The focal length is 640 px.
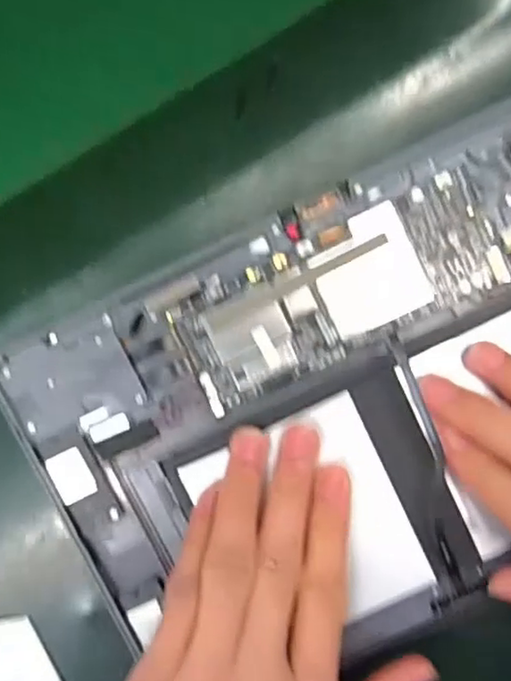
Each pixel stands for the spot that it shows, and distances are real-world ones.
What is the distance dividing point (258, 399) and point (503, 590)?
11.4cm

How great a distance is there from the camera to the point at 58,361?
0.248 meters

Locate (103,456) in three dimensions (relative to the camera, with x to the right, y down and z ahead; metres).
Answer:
(-0.058, 0.045, 0.246)

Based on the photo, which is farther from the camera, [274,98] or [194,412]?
[274,98]

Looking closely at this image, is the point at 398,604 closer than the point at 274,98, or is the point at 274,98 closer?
the point at 398,604

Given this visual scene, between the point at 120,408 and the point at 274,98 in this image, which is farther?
the point at 274,98

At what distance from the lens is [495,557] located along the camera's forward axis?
235 millimetres

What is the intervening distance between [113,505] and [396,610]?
0.389 ft

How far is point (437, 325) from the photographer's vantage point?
244mm

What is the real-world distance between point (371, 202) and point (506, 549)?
0.143 m

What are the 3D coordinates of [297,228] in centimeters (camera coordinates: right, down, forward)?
(1.6, -4.0, 24.5)

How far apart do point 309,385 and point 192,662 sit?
0.108 metres

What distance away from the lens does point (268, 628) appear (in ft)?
0.685

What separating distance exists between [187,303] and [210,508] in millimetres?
78

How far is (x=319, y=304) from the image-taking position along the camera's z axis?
247mm

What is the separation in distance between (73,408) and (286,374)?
0.082m

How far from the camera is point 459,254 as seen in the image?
0.801ft

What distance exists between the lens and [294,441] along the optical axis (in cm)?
23.9

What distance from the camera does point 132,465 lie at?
0.247m

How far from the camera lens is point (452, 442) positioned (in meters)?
0.229

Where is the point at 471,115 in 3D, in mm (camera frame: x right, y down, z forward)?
(79, -80, 244)
